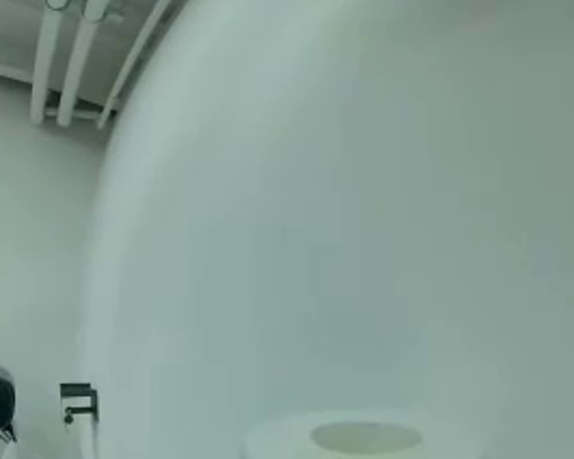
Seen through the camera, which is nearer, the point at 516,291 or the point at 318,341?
the point at 516,291

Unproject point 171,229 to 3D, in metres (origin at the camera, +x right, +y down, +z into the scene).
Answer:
(-0.182, -0.004, 0.528)

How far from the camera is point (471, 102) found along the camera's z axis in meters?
0.181

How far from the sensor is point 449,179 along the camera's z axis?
17.6cm

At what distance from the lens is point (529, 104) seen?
0.495ft

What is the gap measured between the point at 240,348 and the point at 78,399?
0.872 meters

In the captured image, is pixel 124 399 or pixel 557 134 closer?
pixel 557 134

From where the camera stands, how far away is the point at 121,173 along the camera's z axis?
1.170 meters

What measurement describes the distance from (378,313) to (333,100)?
0.641 feet

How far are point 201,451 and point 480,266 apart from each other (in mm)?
333

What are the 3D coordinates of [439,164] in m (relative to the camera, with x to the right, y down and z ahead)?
(0.088, -0.042, 0.185)

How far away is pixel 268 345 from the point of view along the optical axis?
257 mm

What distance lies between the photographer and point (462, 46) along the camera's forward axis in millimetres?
200

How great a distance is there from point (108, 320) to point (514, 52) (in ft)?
3.129

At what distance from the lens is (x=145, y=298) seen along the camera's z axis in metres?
0.566

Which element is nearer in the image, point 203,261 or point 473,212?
point 473,212

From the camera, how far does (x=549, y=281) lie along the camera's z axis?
11.6 centimetres

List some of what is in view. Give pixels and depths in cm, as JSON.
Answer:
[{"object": "bracket", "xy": [74, 406], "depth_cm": 81.6}]
